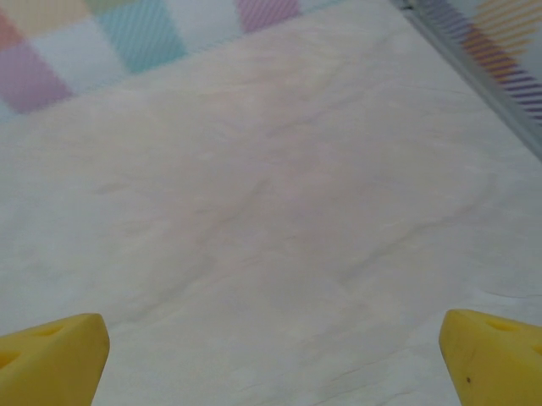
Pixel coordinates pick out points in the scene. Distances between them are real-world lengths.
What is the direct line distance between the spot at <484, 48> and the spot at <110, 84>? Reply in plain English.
The distance of the spot at <484, 48> from the spot at <110, 84> is about 490 mm.

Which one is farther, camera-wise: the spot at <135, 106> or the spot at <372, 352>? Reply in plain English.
For the spot at <135, 106> versus the spot at <372, 352>, the deeper object is the spot at <135, 106>.

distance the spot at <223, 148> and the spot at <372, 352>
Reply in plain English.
A string stretched from the spot at <223, 148> to the spot at <372, 352> would measure 245 mm.

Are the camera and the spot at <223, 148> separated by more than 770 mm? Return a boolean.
False

